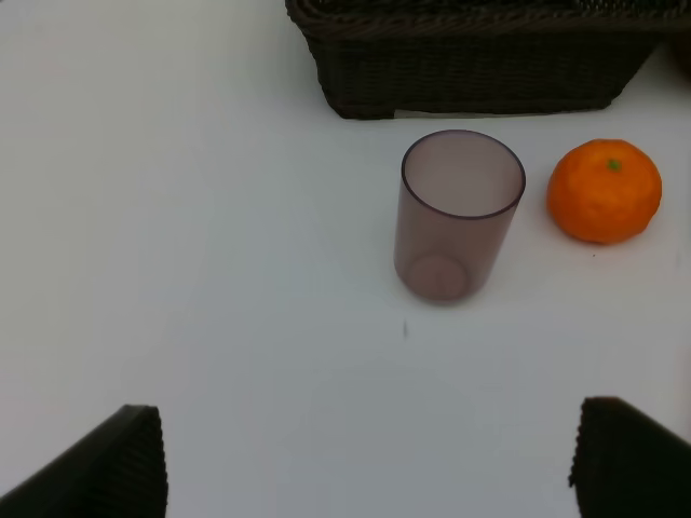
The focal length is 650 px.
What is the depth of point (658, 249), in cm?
45.5
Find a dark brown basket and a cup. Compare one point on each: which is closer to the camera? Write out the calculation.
Dark brown basket: pixel (433, 56), depth ~ 47.2 cm
Cup: pixel (464, 180), depth ~ 39.5 cm
Comparison: 39.5 < 47.2
Closer: cup
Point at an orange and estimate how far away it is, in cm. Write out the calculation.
Location: (606, 186)
Edge pixels: (556, 167), (652, 215)
Size in the image = sqrt((652 - 556)**2 + (215 - 167)**2) = 107 px
Physical size ~ 6.9 cm
Depth = focal length * physical size / size in the image = 650 * 6.9 / 107 = 41.9 cm
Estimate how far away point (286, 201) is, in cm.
48.1
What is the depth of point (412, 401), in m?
0.393
